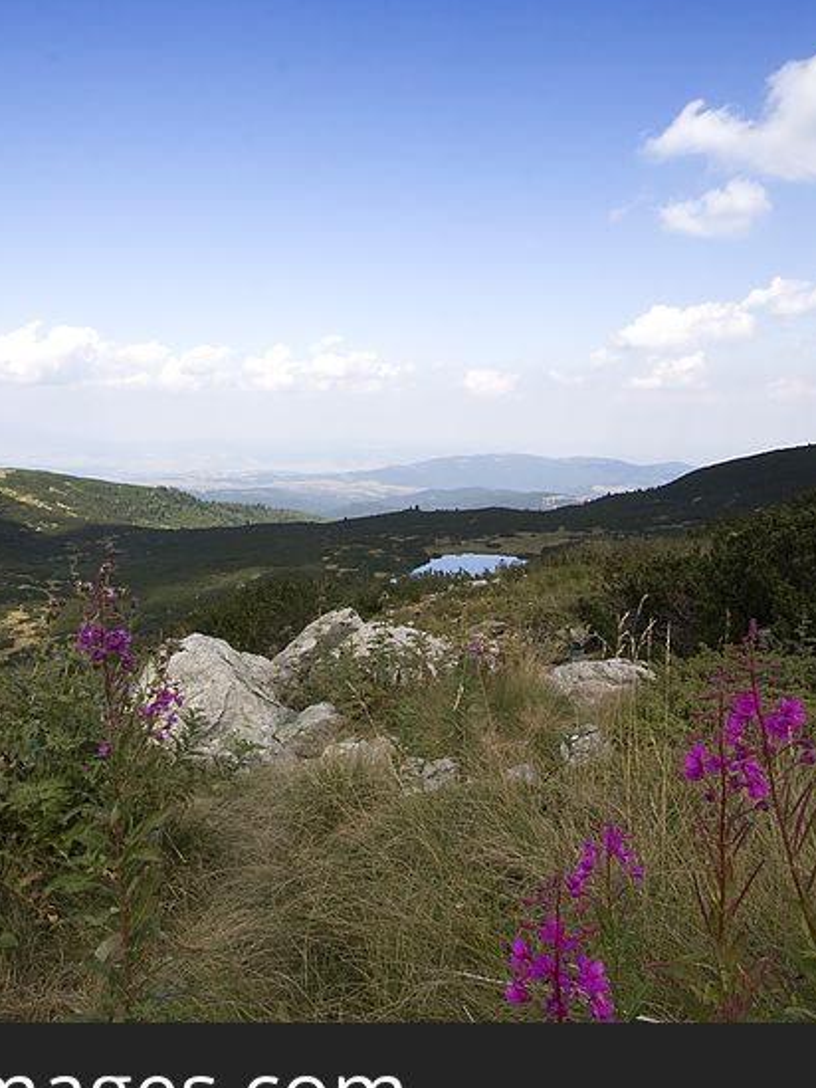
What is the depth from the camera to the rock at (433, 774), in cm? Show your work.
Edge pixels: (400, 774), (459, 775)
Actual size parallel to the image plane ≈ 29.2 cm
Size in pixels = √((459 − 400)² + (775 − 774)²) = 59 px
Focal length ≈ 830 px
Depth = focal length × actual size / size in pixels = 830 × 29.2 / 59 = 410.8 cm
